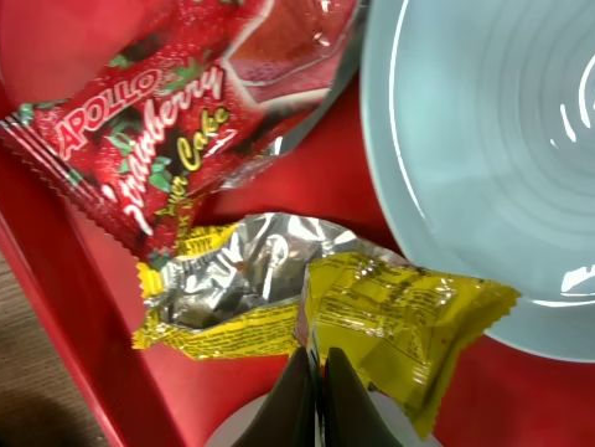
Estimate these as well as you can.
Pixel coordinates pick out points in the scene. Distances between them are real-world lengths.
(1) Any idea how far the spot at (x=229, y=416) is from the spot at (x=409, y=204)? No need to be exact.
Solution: 0.11 metres
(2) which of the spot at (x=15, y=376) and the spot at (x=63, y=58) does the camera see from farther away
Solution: the spot at (x=15, y=376)
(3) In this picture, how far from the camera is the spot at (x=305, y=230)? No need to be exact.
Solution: 0.13 metres
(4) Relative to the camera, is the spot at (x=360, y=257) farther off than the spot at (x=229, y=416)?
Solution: no
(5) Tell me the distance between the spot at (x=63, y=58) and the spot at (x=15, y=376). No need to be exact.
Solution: 0.11 metres
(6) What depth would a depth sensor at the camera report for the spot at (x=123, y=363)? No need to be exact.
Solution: 0.14 metres
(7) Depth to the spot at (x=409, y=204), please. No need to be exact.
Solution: 0.13 metres
